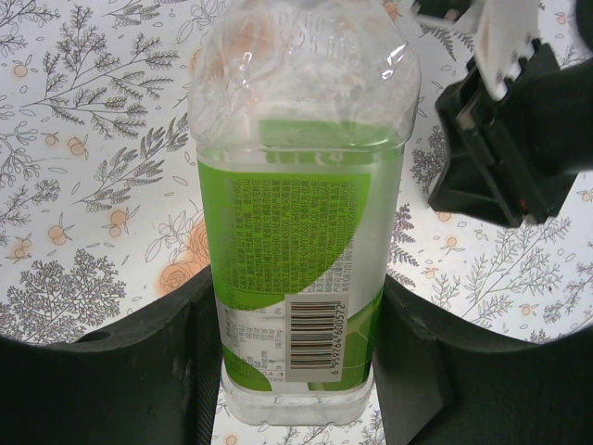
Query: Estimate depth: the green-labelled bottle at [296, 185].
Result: 83 mm
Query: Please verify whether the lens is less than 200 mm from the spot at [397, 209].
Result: no
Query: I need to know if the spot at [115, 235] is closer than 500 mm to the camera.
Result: yes
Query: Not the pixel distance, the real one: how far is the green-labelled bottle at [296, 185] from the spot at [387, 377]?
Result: 62 mm
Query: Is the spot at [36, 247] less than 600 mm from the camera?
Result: yes
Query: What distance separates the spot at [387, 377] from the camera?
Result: 104 mm
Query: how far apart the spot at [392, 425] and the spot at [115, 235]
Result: 252 mm
